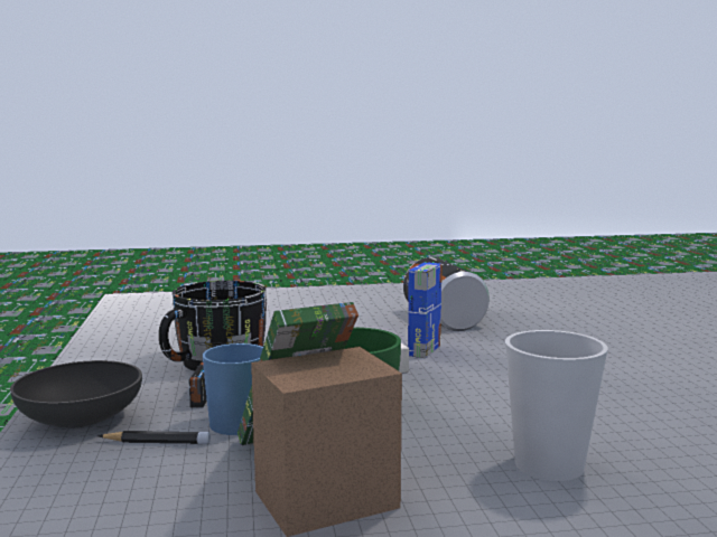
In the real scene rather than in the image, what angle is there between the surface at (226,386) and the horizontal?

87 deg.

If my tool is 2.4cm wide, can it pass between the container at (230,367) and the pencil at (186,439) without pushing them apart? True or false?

False.

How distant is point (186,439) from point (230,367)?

6.5cm.

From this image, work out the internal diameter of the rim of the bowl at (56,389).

10.1cm.

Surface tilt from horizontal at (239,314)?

89 deg.

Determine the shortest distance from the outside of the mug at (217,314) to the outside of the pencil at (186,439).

13.8cm.

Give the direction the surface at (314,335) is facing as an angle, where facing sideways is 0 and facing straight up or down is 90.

39 deg.

